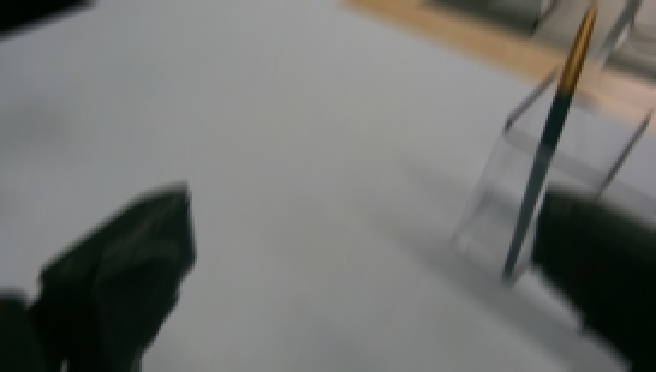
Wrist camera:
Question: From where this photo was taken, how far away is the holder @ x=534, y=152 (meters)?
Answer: 0.141

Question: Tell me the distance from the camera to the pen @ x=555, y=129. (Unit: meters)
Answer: 0.171

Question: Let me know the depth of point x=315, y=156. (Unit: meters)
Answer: 0.280

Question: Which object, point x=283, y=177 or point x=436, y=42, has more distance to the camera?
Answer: point x=436, y=42

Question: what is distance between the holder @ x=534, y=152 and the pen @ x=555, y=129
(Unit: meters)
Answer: 0.044

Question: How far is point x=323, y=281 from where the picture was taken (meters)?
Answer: 0.218

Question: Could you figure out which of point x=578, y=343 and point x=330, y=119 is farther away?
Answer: point x=330, y=119

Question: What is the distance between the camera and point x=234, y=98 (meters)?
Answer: 0.330

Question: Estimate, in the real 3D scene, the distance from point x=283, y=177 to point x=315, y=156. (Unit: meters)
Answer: 0.032

